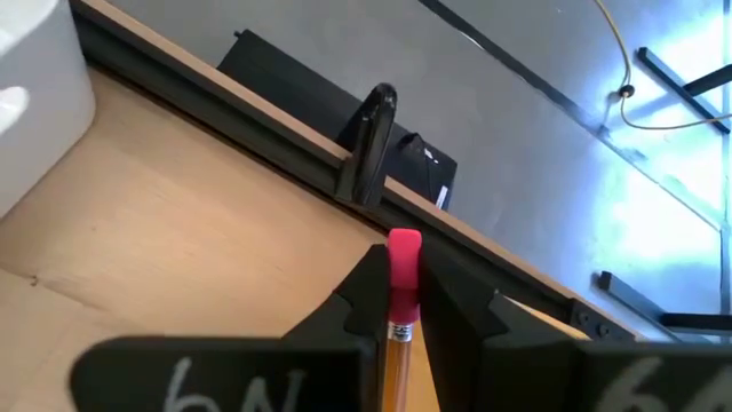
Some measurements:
Query: Kindly provide the distance between the pencil near (399,315) and pixel (659,224). Use a full sentence.
Result: From the pencil near (399,315) to pixel (659,224) it is 213.0 cm.
Query: which one is more distant pixel (659,224) or the pencil near (399,315)
Use a full sentence.
Result: Seen from the camera, of pixel (659,224) and the pencil near (399,315) the further one is pixel (659,224).
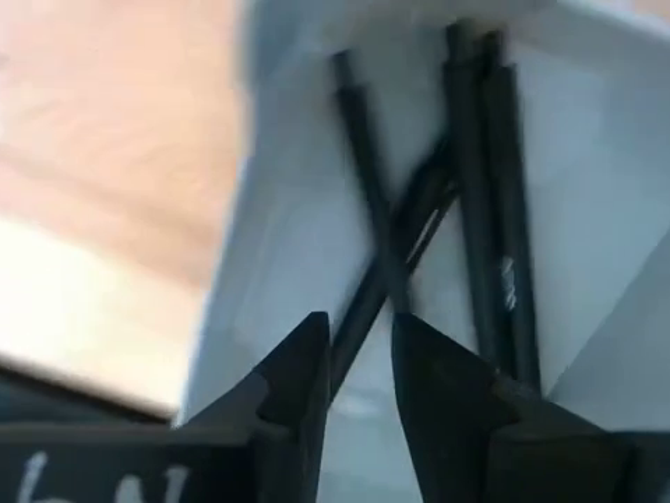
Query: Kindly provide the distance between pixel (292,83) and the black pen near (373,285). Use a full sentence.
Result: From pixel (292,83) to the black pen near (373,285) it is 6.9 cm.
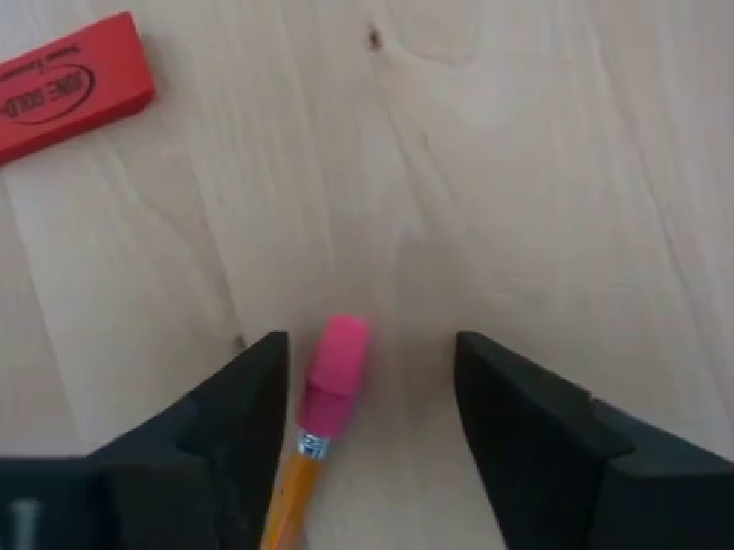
Query: Kindly provide the distance between the red eraser near (58,109) and pixel (149,138). Use a full sentence.
Result: From the red eraser near (58,109) to pixel (149,138) it is 2.1 cm.
